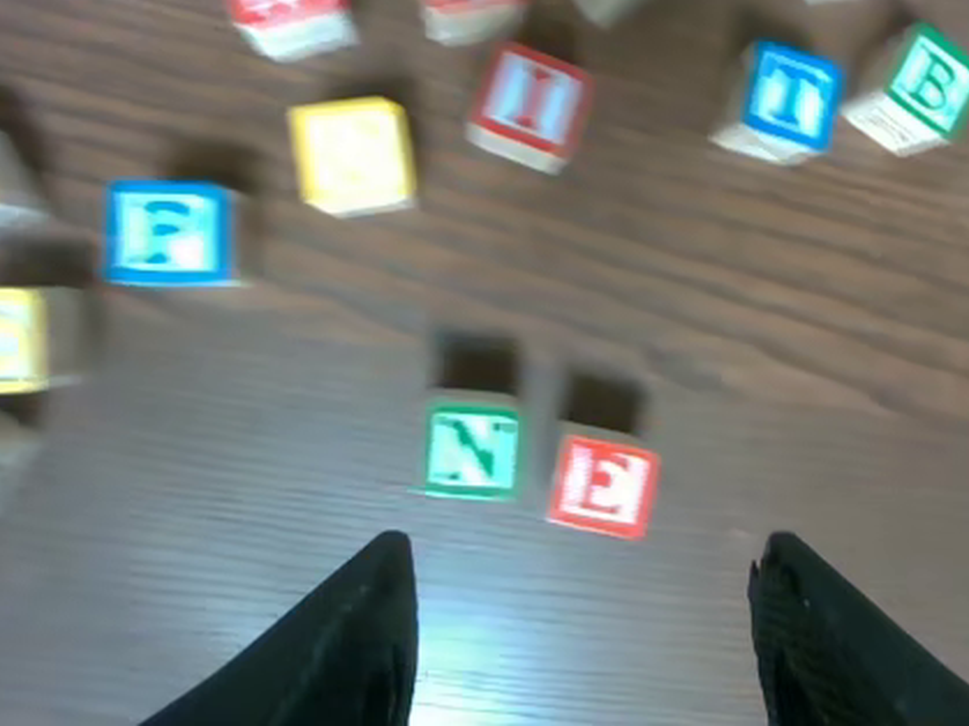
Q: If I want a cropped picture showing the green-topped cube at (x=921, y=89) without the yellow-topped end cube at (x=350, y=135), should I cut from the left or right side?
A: left
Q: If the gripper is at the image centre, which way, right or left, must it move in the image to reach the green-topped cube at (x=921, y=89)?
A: right
